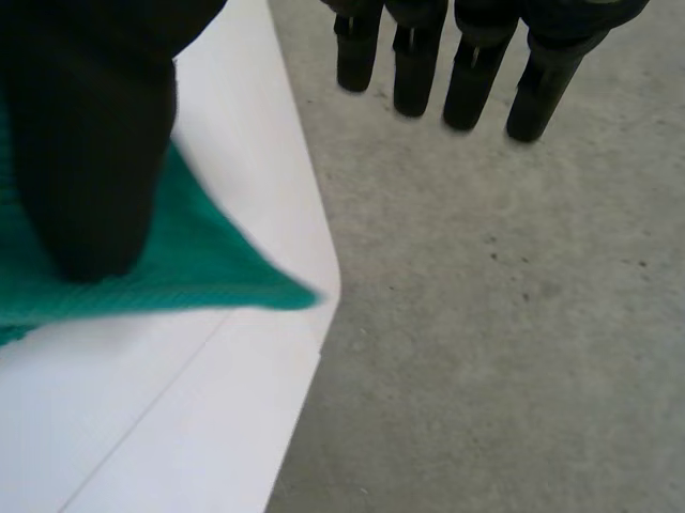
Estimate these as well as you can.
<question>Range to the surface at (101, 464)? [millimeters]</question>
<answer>Looks like 165 mm.</answer>
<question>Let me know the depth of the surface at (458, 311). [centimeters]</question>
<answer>Maybe 59.4 cm.</answer>
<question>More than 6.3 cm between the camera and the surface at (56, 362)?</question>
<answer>Yep.</answer>
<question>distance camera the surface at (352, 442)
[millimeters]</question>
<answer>Its depth is about 721 mm.</answer>
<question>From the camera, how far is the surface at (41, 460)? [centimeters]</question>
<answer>About 14.3 cm.</answer>
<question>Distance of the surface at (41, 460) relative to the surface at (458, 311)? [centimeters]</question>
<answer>Roughly 52.6 cm in a straight line.</answer>
